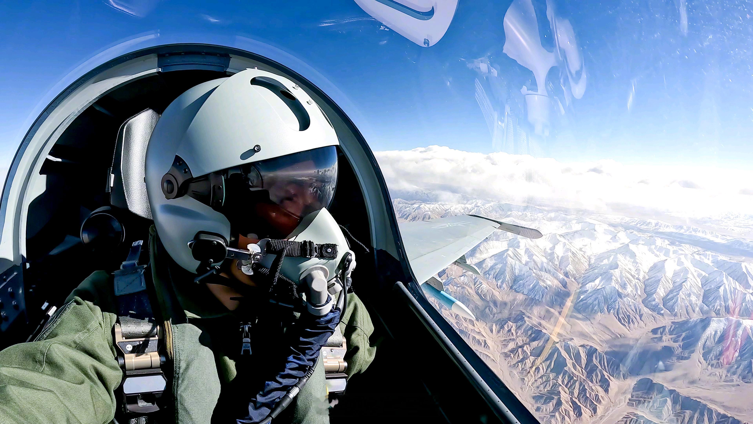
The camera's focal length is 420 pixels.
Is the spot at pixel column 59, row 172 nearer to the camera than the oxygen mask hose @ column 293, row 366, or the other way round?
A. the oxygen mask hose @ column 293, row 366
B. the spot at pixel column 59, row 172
A
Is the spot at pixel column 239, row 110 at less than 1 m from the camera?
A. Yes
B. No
A
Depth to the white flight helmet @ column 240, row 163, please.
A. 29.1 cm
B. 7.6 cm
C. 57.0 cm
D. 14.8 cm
C
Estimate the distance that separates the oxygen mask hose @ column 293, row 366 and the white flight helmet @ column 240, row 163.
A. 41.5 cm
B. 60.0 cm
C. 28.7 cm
C
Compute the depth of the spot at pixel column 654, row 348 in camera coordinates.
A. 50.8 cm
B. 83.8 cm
A
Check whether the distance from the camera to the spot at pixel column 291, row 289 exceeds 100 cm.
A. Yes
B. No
B
